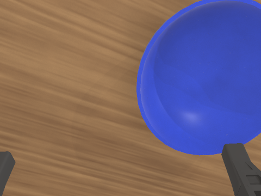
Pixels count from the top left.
Who's farther from the camera here, pixel (201, 179) or the bowl seen at (214, 75)? Answer: Pixel (201, 179) is more distant.
Who's farther from the camera here, pixel (241, 26) or pixel (49, 141)? Answer: Pixel (49, 141) is more distant.
Along the viewing direction, how far away is pixel (68, 88)? Answer: About 0.231 m.
What depth does the camera see pixel (108, 45) at? Answer: The camera is 0.221 m from pixel (108, 45).
camera to pixel (125, 131) distance pls Answer: 0.253 m, roughly.
If I'm looking through this camera, how far away is pixel (60, 128)? Answer: It's roughly 0.244 m from the lens.
How much is the distance from the bowl seen at (214, 75) to pixel (201, 179)? Answer: I get 0.125 m.
Say how far pixel (49, 141) is from pixel (68, 88). Answer: I get 0.057 m.
